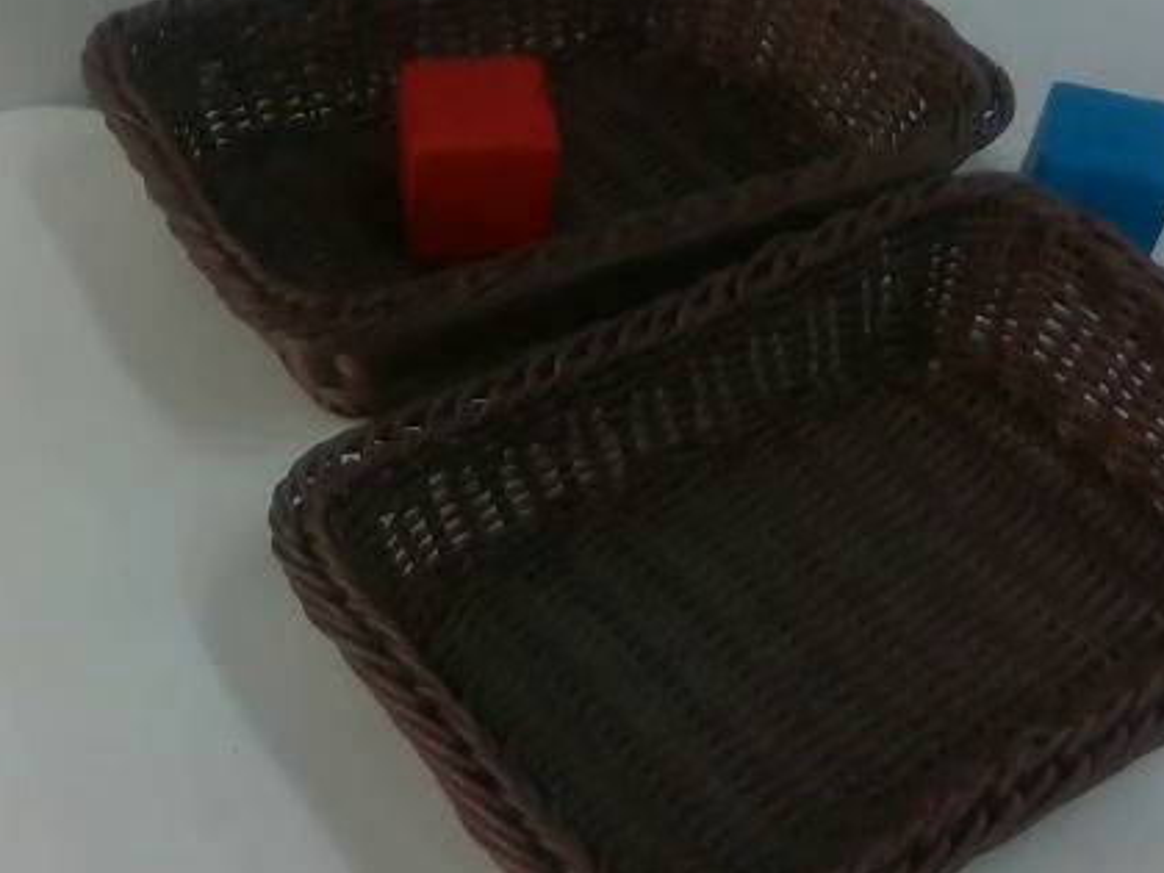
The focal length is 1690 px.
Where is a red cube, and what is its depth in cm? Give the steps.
Position in the image: (475, 151)
Endpoints: (401, 162), (562, 155)
Size in pixels = √((562 - 401)² + (162 - 155)²) = 161 px
Actual size ≈ 5.4 cm
Depth = focal length × actual size / size in pixels = 1690 × 5.4 / 161 = 56.7 cm
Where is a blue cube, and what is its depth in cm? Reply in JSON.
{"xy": [1107, 151], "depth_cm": 59.8}
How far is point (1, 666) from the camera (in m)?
0.51
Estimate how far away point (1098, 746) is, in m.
0.42
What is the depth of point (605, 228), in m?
0.54
